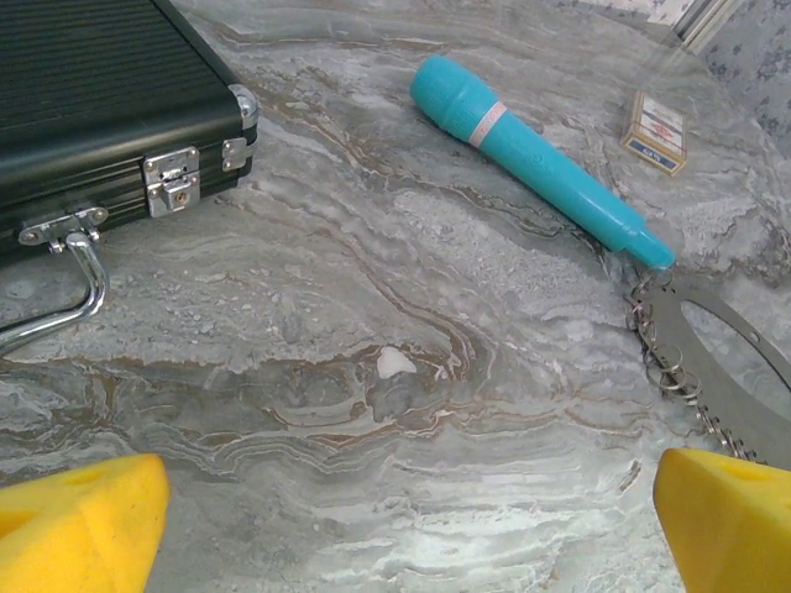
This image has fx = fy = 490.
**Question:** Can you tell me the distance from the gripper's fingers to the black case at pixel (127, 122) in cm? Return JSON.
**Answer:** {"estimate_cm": 20.0}

